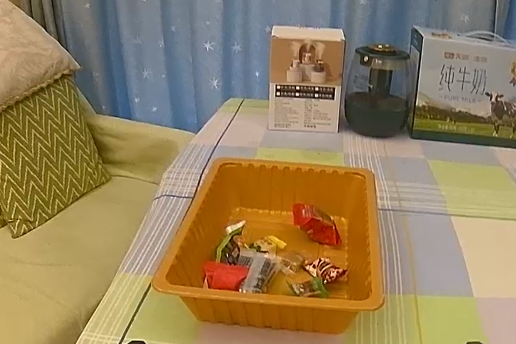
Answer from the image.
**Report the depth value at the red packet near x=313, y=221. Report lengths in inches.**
22 in

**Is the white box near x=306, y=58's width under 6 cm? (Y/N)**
N

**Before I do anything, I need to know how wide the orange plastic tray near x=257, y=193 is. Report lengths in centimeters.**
21 cm

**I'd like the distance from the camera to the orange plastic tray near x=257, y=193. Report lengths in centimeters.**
63 cm

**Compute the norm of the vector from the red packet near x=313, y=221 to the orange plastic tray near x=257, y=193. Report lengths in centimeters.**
11 cm

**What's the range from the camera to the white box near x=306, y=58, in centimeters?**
80 cm

